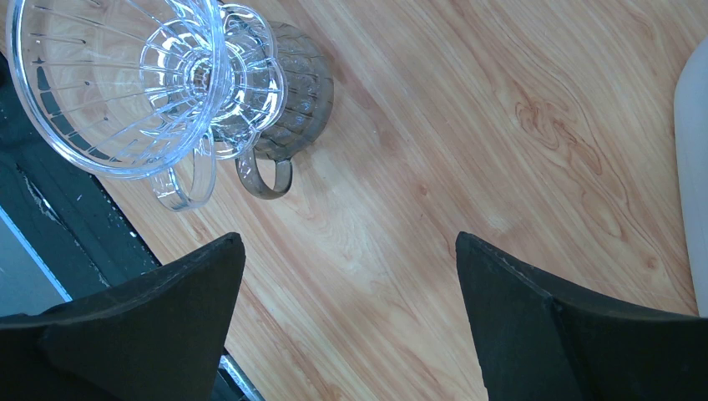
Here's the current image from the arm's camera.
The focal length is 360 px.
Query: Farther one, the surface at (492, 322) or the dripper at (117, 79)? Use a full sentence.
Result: Comparing the dripper at (117, 79) and the surface at (492, 322), the more distant object is the dripper at (117, 79).
